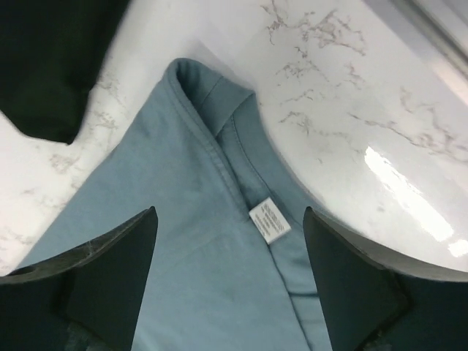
gripper has to go left to reach the cloth at (195, 157)? Return a boolean.
Answer: True
How much farther forward along the gripper's axis is the white label than the fingertips? Answer in inches.
Answer: Close to 1.1 inches.
If the hand keeps moving straight where it points, how far until the fingertips are level with the cloth at (195, 157)? Answer in inches.
Answer: 2.5 inches.
Sideways distance, fingertips to the white label? Answer in inches.
Answer: Something like 1.0 inches to the right.
